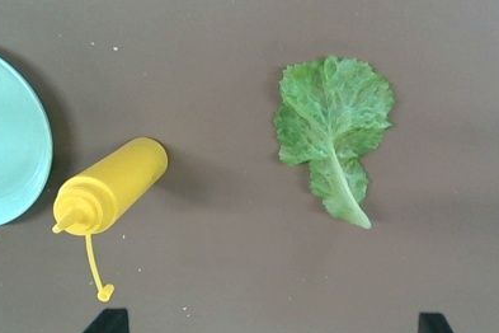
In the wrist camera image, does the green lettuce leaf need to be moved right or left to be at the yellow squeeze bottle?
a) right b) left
b) left

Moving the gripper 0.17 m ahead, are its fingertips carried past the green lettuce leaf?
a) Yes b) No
b) No

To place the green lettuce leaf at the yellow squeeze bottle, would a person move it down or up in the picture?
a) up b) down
b) down

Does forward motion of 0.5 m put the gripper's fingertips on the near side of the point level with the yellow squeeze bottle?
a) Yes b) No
b) No

